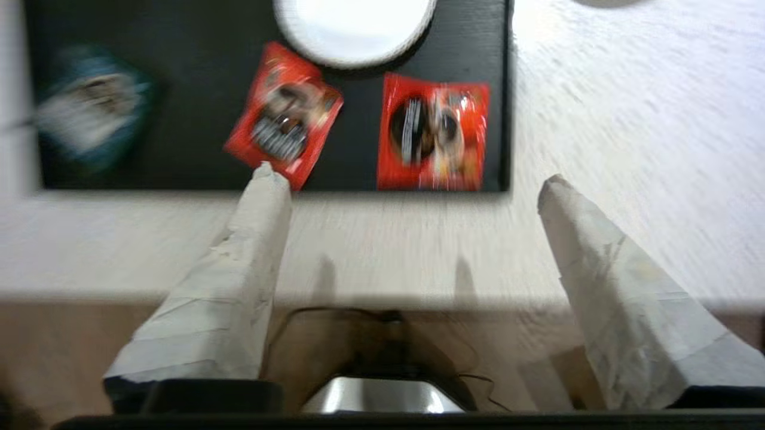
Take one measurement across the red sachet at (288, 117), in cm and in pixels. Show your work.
Physical size ≈ 6.1 cm
Edge pixels: (248, 100), (327, 135)
Size in the image = sqrt((327 - 248)^2 + (135 - 100)^2) = 86 px
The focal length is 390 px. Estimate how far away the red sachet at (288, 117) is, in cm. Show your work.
Depth = focal length * physical size / size in the image = 390 * 6.1 / 86 = 27.7 cm
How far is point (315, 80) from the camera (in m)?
0.255
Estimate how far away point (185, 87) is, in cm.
28.5
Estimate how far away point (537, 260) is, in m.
0.256
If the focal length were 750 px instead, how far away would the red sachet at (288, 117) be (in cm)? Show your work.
Depth = focal length * physical size / size in the image = 750 * 6.1 / 86 = 53.2 cm
